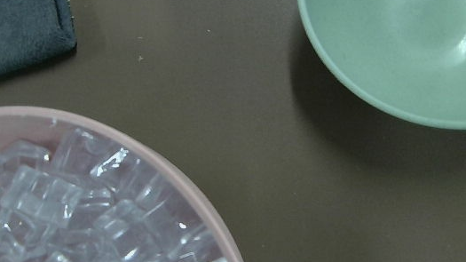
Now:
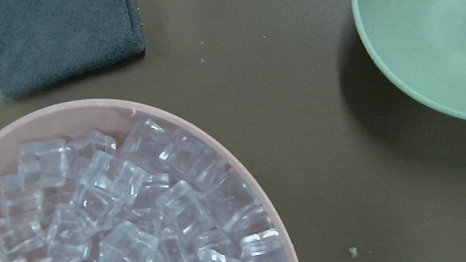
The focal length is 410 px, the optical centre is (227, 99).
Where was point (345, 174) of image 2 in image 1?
[298, 183]
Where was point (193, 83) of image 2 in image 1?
[130, 84]
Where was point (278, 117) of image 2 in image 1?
[224, 121]
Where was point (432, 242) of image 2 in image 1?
[392, 256]
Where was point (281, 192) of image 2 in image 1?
[229, 204]
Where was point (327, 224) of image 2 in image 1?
[279, 238]
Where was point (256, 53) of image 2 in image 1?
[199, 49]
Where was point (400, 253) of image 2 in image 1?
out of view
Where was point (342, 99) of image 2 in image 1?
[293, 100]
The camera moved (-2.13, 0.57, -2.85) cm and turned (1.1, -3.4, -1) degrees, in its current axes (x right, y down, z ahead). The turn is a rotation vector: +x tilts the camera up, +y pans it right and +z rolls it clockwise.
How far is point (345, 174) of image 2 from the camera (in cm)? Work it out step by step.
In image 1: (298, 183)
Lens distortion: small
With the camera's turn undone = (298, 183) rotated by (-1.1, 3.4, 1) degrees = (322, 194)
Disparity in x = 322 − 345 = -23 px
Pixels from centre = 322 − 227 = 95 px
Depth = (focal length × move right − pixels from centre × move ahead) ÷ disparity = (410 × (-2.13) − 95 × (-2.85)) ÷ (-23) = (-873.3 − (-270.75)) ÷ (-23) = -602.55 ÷ (-23) = 26.2 cm
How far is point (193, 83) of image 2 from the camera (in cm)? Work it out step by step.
In image 1: (130, 84)
Lens distortion: small
With the camera's turn undone = (130, 84) rotated by (-1.1, 3.4, 1) degrees = (156, 91)
Disparity in x = 156 − 193 = -37 px
Pixels from centre = 156 − 227 = -71 px
Depth = (focal length × move right − pixels from centre × move ahead) ÷ disparity = (410 × (-2.13) − (-71) × (-2.85)) ÷ (-37) = (-873.3 − 202.35) ÷ (-37) = -1075.65 ÷ (-37) = 29.1 cm
